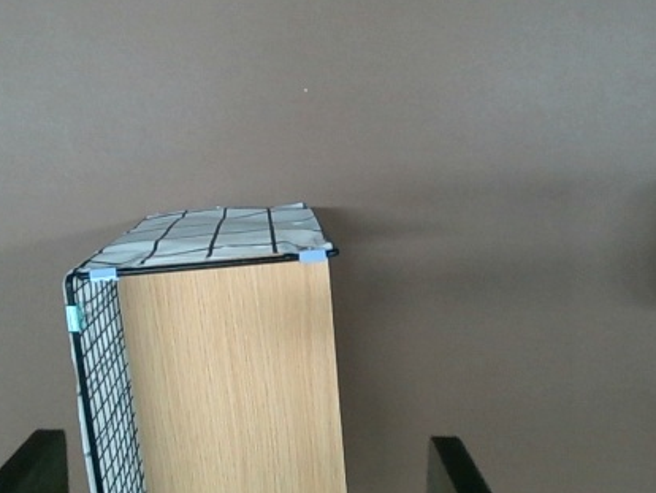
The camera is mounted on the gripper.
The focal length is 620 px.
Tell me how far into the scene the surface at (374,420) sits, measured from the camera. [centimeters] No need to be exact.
62
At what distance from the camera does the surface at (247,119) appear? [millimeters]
558
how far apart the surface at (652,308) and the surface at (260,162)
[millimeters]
408
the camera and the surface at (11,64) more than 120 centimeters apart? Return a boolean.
False
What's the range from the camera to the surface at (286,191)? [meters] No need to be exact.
0.57
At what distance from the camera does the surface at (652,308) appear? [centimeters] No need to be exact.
62
